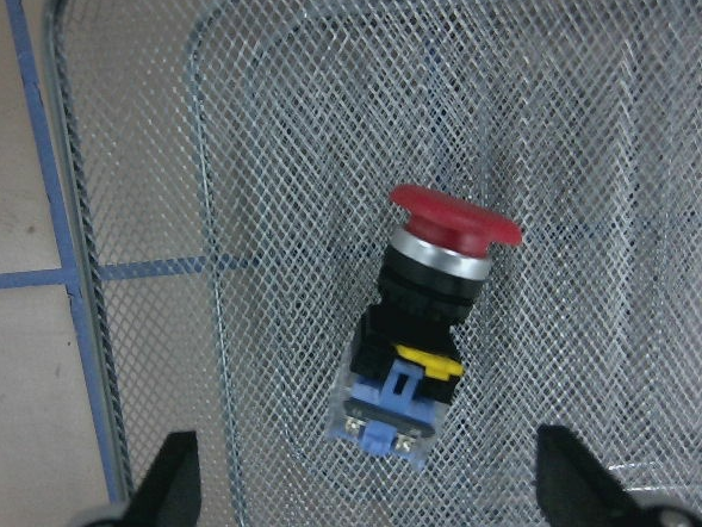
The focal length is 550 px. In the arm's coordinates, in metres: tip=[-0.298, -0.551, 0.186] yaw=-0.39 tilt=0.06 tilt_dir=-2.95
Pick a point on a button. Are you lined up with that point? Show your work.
Button: pixel (422, 314)
Going straight down, the gripper lands at: (362, 392)
Error right in the picture ≈ 0.022 m
Error up in the picture ≈ 0.025 m
Picture right, in the arm's axes = (cos(yaw), sin(yaw)) = (cos(-0.39), sin(-0.39)) = (0.925, -0.380)
Picture up, in the arm's axes = (-sin(yaw), cos(yaw)) = (0.380, 0.925)
Move = error right × picture right + error up × picture up = 0.022 × (0.925, -0.380) + 0.025 × (0.380, 0.925) = (0.030, 0.015) m
Goal = tip + move = (-0.298, -0.551) + (0.030, 0.015) = (-0.268, -0.536) m
Length of the move = √(0.030² + 0.015²) = 0.034 m
Lined up (within 0.02 m)? 0.034 ≥ 0.02, so no
